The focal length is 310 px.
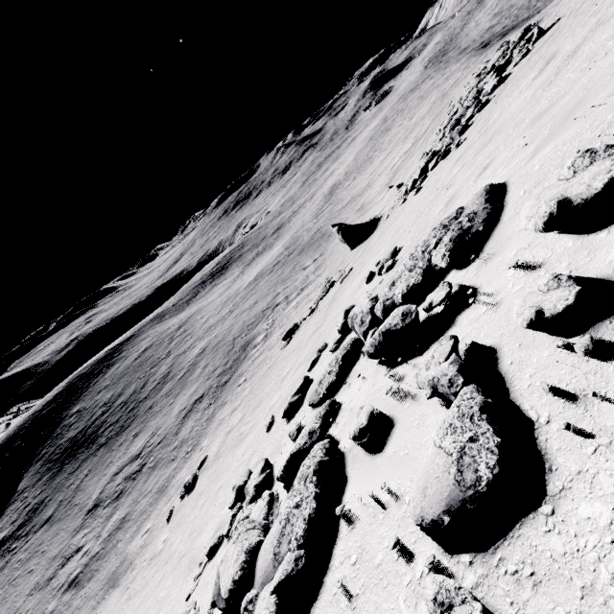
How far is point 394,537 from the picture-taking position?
2.42 m

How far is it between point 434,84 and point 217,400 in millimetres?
54347

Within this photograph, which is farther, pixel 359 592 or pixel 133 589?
pixel 133 589

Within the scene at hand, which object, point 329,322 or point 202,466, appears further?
point 202,466

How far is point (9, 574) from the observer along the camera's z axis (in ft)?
78.6

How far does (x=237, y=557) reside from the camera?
4.18 metres

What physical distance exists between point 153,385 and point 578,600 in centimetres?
3698

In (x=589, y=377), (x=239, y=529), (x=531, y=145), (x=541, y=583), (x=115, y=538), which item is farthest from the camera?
(x=115, y=538)

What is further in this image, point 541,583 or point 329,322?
point 329,322

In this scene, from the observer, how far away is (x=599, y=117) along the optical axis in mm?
4082

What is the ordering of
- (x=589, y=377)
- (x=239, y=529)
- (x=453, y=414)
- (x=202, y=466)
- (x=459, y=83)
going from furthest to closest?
(x=459, y=83)
(x=202, y=466)
(x=239, y=529)
(x=453, y=414)
(x=589, y=377)

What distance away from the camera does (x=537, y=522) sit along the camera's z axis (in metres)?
1.71

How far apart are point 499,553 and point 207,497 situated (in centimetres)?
1218

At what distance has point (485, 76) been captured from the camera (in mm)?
20500

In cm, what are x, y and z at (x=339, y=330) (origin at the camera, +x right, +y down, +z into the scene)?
(93, 68, 889)

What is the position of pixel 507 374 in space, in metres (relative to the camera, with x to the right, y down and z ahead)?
(1.69, 0.57, 2.58)

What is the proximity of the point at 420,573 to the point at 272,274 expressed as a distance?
3149 centimetres

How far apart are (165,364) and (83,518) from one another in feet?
51.5

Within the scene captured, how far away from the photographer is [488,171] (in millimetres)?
6754

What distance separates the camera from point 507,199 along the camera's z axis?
4.86 m

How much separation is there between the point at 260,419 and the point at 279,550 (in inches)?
346

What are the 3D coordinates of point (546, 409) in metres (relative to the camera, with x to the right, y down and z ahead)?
(1.62, 0.69, 2.08)

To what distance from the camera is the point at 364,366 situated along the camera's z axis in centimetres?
592
